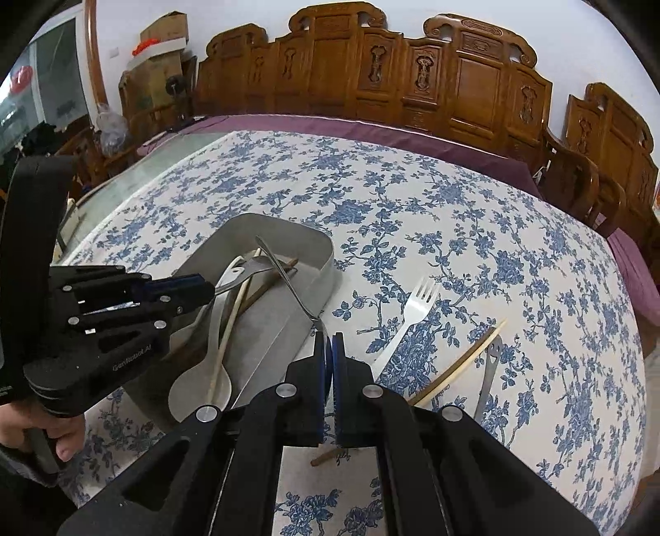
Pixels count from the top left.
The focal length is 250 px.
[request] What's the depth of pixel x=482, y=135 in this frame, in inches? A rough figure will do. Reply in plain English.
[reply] Pixel x=482, y=135 sits 32 inches from the camera.
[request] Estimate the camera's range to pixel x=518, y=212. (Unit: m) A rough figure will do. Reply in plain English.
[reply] Measured from the camera, pixel x=518, y=212 is 0.35 meters away.
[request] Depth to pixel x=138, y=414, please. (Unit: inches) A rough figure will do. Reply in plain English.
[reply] Measured from the camera, pixel x=138, y=414 is 6 inches away.
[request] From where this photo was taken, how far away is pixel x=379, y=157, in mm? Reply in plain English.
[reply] The z-distance from the camera to pixel x=379, y=157 is 464 millimeters.
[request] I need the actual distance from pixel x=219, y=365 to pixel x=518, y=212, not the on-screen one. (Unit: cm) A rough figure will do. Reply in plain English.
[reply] The estimated distance from pixel x=518, y=212 to pixel x=219, y=365 is 50 centimeters.
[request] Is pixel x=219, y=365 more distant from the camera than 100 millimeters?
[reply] yes
